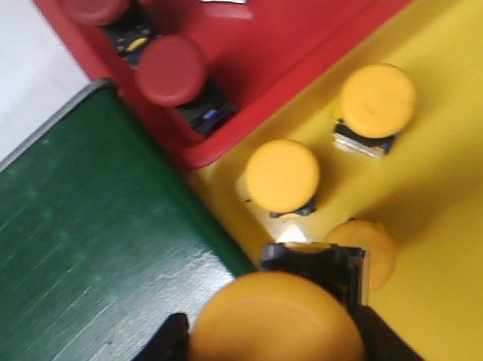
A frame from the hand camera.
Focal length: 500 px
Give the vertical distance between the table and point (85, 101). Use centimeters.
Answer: 7.0 centimeters
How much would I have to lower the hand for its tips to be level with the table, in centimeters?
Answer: 21.1 centimeters
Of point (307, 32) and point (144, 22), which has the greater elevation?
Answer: Point (144, 22)
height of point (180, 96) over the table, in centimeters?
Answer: 7.7 centimeters
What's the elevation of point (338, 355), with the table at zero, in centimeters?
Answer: 23.0 centimeters
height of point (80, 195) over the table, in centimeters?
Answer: 7.0 centimeters
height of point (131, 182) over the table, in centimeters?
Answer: 6.9 centimeters
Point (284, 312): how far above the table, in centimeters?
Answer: 23.0 centimeters
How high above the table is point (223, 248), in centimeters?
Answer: 6.5 centimeters
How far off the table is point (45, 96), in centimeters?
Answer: 0.0 centimeters
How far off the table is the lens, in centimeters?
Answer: 32.8 centimeters
